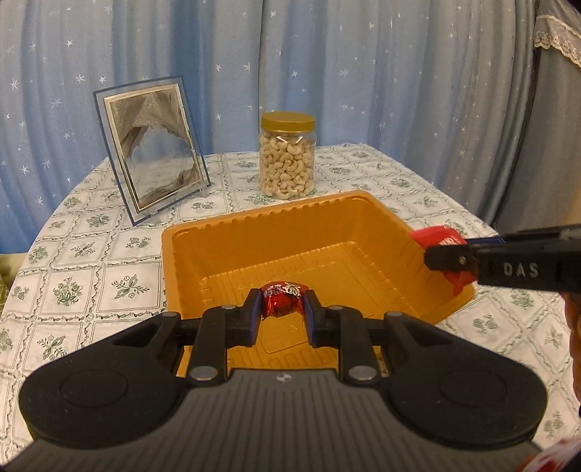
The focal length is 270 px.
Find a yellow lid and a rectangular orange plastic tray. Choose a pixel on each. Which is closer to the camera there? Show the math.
Yellow lid: pixel (275, 122), depth ≈ 40.5 cm
Rectangular orange plastic tray: pixel (341, 244), depth ≈ 36.7 cm
Compare the depths: 36.7 < 40.5
Closer to the camera: rectangular orange plastic tray
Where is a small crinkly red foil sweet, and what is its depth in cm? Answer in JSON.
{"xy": [281, 297], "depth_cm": 14.6}
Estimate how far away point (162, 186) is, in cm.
40.5
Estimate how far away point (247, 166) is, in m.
0.589
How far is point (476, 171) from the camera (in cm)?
102.9
